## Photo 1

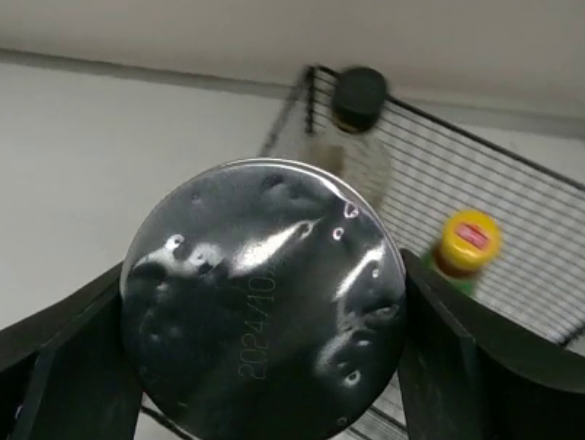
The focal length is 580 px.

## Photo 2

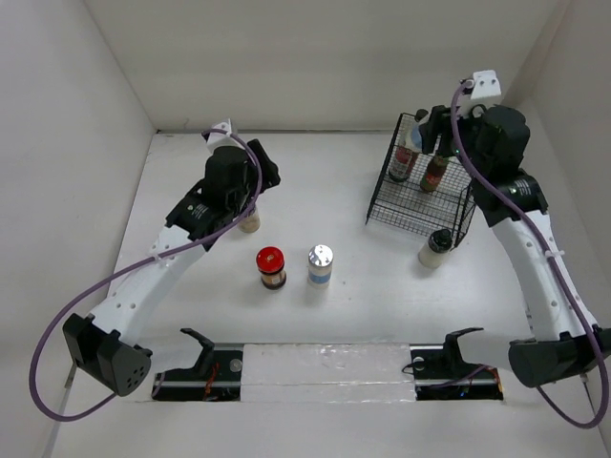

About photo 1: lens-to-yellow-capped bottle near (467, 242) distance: 12.6 inches.
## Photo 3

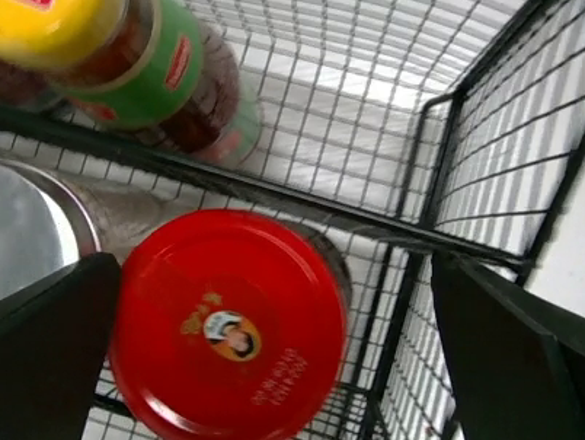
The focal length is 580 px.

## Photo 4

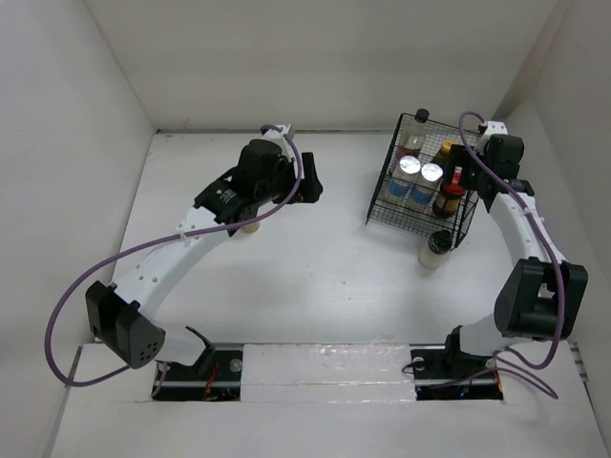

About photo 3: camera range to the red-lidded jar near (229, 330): 5.9 inches.
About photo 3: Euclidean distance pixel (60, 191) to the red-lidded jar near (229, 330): 2.2 inches.
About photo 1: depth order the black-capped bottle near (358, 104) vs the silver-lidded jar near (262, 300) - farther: The black-capped bottle.
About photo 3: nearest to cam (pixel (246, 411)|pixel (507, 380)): Pixel (507, 380).
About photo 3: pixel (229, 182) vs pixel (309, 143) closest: Pixel (229, 182).
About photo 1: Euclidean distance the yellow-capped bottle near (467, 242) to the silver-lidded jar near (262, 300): 9.2 inches.
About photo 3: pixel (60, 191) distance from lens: 5.8 inches.
